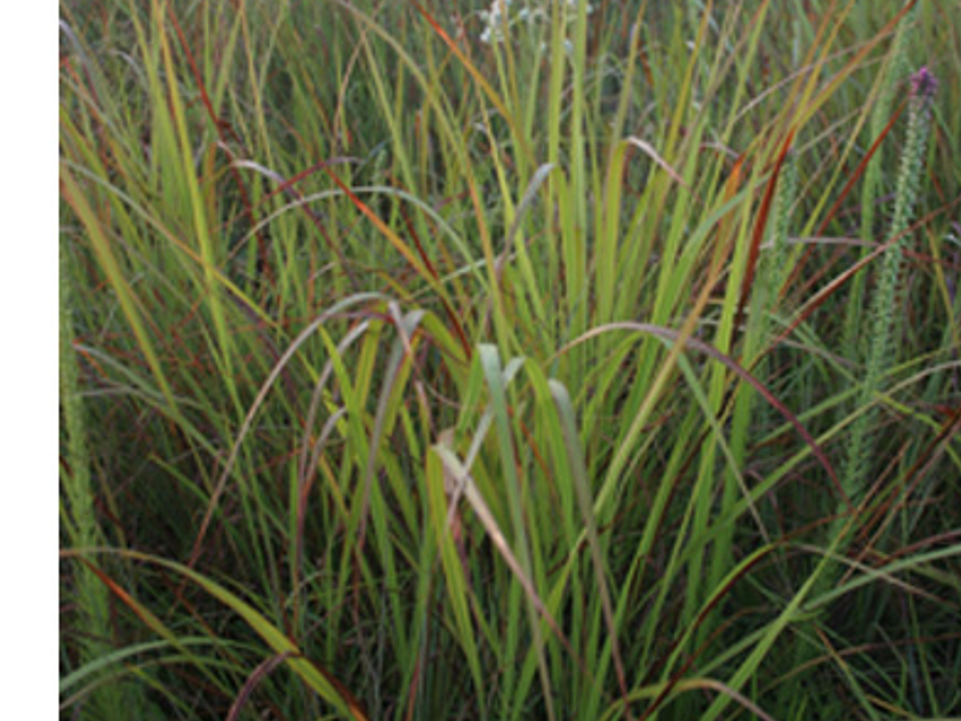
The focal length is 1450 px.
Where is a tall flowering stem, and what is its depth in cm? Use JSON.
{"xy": [888, 283], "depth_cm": 132.9}
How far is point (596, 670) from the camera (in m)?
1.332
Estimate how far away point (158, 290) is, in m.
1.750
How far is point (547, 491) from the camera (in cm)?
135.4
